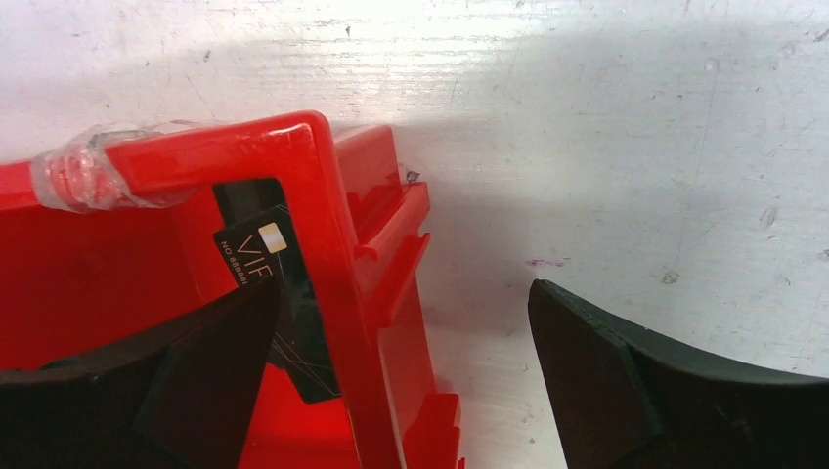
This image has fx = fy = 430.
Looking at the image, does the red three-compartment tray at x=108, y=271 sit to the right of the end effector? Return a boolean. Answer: False
